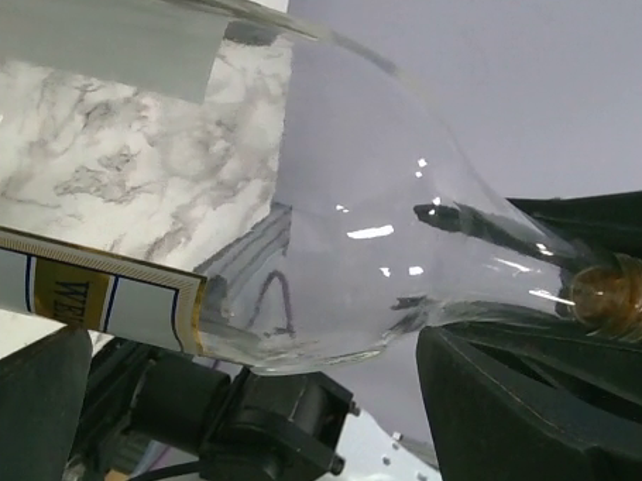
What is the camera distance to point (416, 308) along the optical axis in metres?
0.14

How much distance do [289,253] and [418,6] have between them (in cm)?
48.3

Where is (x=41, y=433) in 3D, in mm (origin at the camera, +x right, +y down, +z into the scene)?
(-60, 41, 112)

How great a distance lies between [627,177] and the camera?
0.55m

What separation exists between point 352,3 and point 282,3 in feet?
0.28

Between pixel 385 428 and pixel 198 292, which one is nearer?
pixel 198 292

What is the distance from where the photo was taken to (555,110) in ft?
1.78

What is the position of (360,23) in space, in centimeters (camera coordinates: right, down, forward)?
(3.7, -21.1, 55.2)

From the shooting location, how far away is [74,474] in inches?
12.88

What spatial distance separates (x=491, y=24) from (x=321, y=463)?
418 millimetres

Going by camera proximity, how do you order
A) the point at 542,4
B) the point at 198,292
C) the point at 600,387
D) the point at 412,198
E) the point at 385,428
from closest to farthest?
the point at 198,292 < the point at 412,198 < the point at 600,387 < the point at 542,4 < the point at 385,428

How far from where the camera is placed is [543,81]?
53.7cm

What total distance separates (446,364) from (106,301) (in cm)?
7.5

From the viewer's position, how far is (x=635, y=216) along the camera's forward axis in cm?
17.8

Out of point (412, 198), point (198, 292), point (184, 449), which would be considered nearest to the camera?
point (198, 292)

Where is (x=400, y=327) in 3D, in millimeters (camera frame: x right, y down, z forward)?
(20, 22, 142)

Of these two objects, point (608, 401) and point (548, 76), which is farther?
point (548, 76)

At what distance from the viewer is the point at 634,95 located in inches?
20.53

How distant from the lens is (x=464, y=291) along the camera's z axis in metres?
0.15

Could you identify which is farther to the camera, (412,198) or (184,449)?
(184,449)

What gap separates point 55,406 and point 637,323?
16.7 cm

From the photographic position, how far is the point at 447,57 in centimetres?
54.9

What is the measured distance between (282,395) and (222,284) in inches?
10.32
